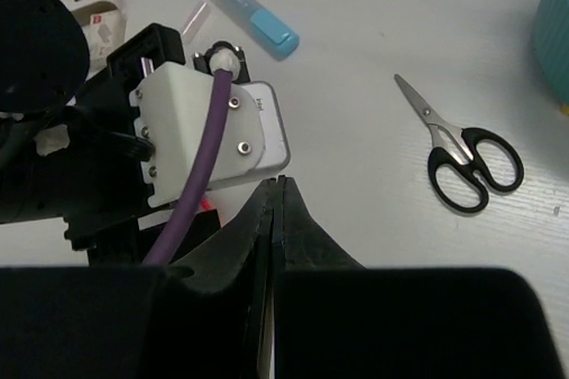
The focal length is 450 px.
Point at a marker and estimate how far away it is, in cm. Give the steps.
Location: (245, 10)
Endpoints: (240, 26), (260, 3)
Apparent size = √((260 - 240)² + (26 - 3)²) = 30 px
True size ≈ 2.7 cm
Depth = focal length × true size / apparent size = 450 × 2.7 / 30 = 40.5 cm
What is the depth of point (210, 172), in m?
0.151
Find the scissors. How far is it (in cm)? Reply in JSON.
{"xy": [467, 138], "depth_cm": 30.7}
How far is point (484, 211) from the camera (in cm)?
29.1
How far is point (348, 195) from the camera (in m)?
0.318
